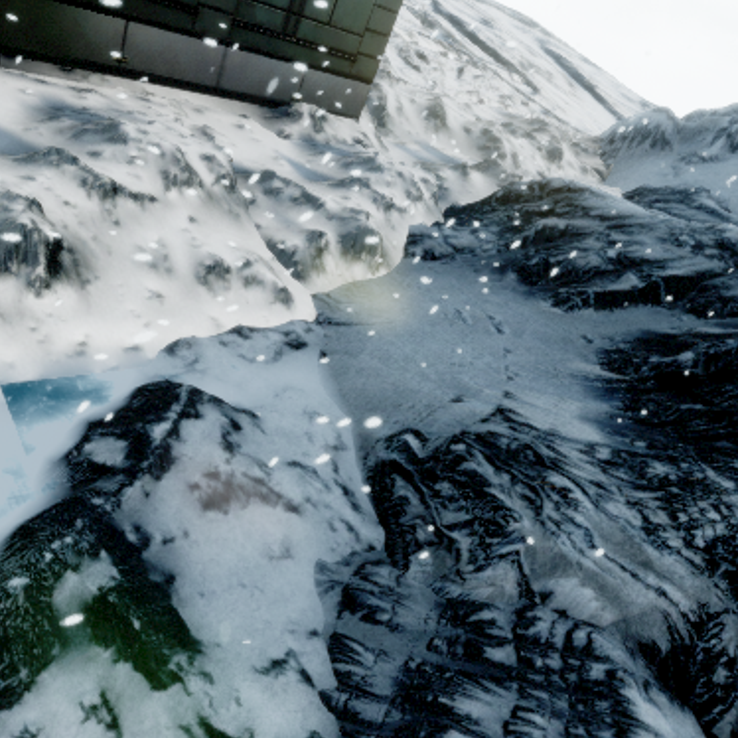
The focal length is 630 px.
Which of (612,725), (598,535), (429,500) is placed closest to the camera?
(612,725)

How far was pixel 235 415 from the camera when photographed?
223 inches

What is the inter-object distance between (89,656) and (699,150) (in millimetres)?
24868

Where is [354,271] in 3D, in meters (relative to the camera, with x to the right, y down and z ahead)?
(-0.24, -1.39, 9.07)

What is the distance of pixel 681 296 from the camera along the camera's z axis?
9817 mm

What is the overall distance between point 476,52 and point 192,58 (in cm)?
2400

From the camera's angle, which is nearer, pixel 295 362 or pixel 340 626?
pixel 340 626

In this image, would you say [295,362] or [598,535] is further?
[295,362]

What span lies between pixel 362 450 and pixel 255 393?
1.24m

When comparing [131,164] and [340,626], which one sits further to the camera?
[131,164]

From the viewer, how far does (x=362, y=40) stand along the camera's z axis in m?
12.4

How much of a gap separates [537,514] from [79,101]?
8.29m

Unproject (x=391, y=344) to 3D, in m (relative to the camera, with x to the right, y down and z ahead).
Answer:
(0.25, -0.30, 7.75)

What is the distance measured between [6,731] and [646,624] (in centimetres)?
380

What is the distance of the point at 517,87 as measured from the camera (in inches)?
1143

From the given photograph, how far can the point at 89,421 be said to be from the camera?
16.6ft

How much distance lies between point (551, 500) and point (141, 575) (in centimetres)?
317

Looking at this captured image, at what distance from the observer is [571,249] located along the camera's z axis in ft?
34.2

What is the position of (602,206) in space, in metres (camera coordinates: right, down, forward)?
(4.15, -2.92, 11.90)

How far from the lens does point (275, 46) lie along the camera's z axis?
443 inches

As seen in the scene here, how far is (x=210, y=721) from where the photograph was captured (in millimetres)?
3367

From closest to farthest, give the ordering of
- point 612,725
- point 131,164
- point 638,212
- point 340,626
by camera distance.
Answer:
point 612,725
point 340,626
point 131,164
point 638,212

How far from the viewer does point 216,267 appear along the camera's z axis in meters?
7.20
